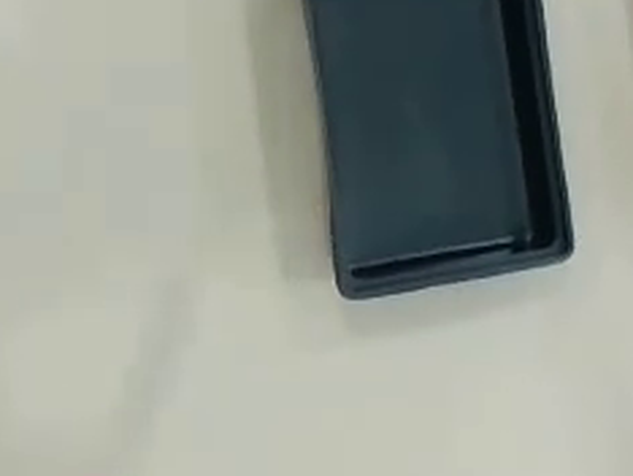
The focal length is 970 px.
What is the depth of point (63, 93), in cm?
47.1
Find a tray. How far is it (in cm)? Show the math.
Location: (423, 17)
Opposite edges: (324, 116), (549, 89)
Apparent span = √((549 - 324)² + (116 - 89)²) = 227 px
Physical span ≈ 12.7 cm
Distance = focal length · physical span / apparent span = 970 · 12.7 / 227 = 54.3 cm
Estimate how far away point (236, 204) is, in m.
0.503
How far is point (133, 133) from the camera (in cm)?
48.4
